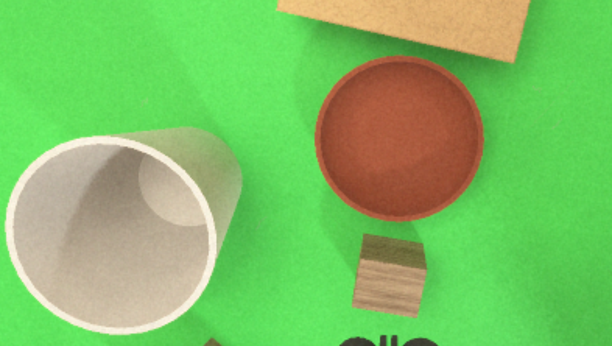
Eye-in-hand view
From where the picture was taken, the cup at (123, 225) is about 32.2 centimetres away.
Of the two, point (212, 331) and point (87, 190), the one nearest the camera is point (87, 190).
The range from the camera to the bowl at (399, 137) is 31.4 centimetres.
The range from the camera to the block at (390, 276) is 30.0 centimetres.
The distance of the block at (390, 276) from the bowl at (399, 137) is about 7.5 centimetres.
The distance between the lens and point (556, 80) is 29.7 centimetres.
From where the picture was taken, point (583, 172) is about 30.8 centimetres away.
